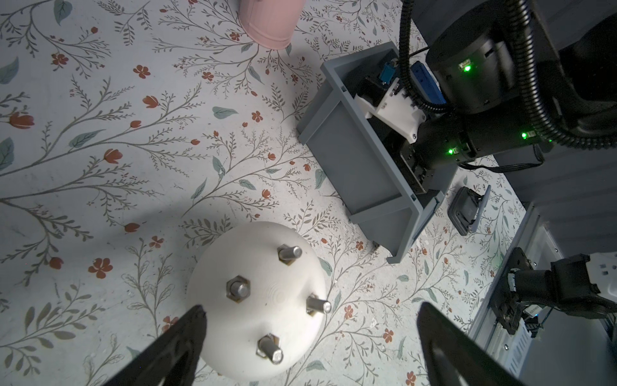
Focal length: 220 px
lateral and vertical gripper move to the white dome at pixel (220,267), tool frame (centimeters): left by 6.2 and down by 2.5
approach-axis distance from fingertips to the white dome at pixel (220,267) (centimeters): 5.2
